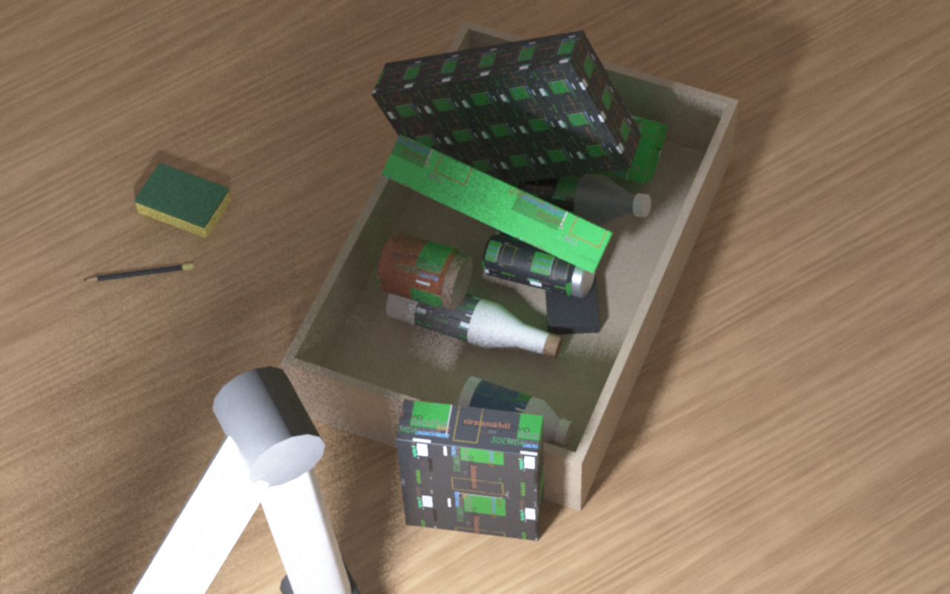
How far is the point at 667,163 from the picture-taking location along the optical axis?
3010mm

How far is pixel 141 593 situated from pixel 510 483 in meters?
0.572

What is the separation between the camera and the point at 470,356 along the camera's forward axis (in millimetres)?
2844

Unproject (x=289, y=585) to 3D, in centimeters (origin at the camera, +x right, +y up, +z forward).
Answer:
(-21.4, -33.3, 250.5)

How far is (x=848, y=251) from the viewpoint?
9.590 ft

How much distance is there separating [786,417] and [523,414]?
41.5 centimetres

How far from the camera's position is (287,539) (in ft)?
7.554

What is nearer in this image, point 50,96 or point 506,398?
point 506,398

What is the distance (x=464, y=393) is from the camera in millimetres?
2744

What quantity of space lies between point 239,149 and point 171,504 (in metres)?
0.565

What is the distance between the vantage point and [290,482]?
219.8 cm

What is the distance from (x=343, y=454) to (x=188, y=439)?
202mm

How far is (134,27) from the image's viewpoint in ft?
10.435

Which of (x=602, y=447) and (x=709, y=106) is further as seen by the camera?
(x=709, y=106)

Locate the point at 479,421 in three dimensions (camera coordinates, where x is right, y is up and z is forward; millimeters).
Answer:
(6, -146, 2544)

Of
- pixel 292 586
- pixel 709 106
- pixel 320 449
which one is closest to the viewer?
pixel 320 449

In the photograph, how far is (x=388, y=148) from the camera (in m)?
3.042
